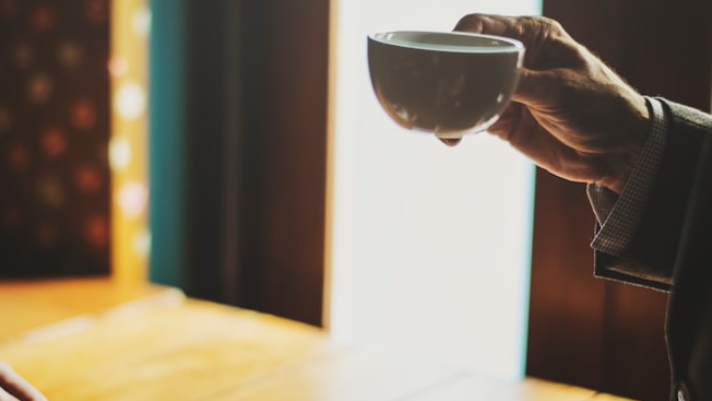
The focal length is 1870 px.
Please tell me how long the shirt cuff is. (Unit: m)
0.10 m, roughly.
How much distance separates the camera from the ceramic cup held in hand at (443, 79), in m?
The camera is 1.11 m from the ceramic cup held in hand at (443, 79).
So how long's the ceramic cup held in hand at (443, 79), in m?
I'd say 0.09 m.
